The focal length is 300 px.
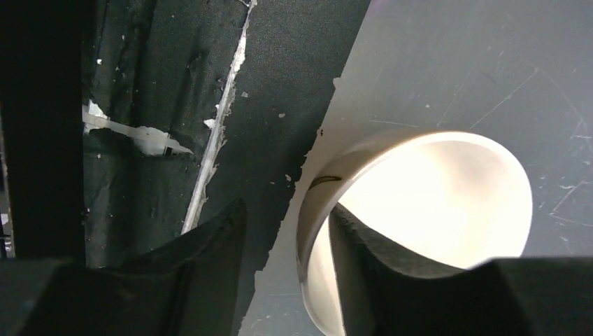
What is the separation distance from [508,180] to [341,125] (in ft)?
0.28

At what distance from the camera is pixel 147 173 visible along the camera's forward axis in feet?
0.54

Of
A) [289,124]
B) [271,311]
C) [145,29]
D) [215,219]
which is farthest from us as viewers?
[271,311]

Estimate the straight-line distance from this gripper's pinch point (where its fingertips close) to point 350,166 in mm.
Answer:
42

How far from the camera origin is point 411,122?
18.5 cm

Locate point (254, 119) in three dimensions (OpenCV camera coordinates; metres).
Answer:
(-0.019, -0.028, 0.163)

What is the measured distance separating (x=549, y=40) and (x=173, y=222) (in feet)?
0.83

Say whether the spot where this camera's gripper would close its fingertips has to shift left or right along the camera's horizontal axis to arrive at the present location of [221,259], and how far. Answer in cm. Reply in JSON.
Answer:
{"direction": "left", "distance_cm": 1.8}

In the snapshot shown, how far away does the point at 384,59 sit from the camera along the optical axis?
0.17 metres

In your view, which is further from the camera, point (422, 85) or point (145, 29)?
point (422, 85)

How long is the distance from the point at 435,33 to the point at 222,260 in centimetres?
16.5

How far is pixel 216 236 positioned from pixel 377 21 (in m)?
0.14

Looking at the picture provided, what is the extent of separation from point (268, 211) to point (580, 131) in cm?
23.3

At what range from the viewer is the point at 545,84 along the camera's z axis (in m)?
0.20

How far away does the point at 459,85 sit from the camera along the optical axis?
7.19 inches

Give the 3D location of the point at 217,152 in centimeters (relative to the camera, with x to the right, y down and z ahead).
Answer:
(-4.0, -1.0, 16.5)

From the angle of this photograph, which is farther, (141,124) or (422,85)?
(422,85)

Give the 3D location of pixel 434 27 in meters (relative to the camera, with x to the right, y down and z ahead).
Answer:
(0.080, -0.080, 0.167)

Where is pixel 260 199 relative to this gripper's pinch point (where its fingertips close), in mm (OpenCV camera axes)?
(-16, 0, 31)

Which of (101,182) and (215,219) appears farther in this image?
(101,182)

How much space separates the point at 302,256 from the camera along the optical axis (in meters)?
0.12

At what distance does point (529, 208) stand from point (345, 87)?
0.11 meters

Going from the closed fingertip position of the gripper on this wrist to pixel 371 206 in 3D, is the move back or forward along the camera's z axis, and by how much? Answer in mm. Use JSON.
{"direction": "forward", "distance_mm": 27}

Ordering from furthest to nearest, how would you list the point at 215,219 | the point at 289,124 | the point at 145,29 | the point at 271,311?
the point at 271,311 > the point at 289,124 > the point at 145,29 > the point at 215,219

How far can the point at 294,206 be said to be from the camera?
18.7 centimetres

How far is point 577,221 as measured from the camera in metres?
0.25

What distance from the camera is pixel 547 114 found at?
205mm
